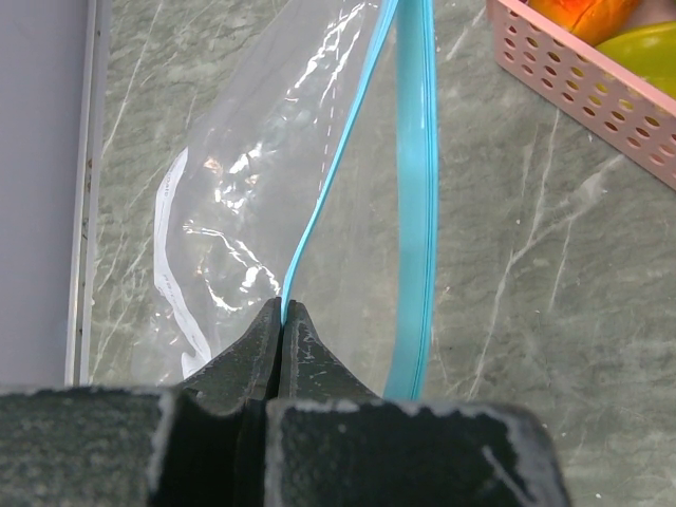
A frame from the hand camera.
### Say the depth of the spot at pixel column 562, row 75. In millimeters, please. Digits only.
258

### What's the distance to the spot at pixel column 129, row 259 from the camera position? In millimeters, please. Digits only.
383

### depth of the spot at pixel column 598, row 381
In millimeters, please. Digits only.
276

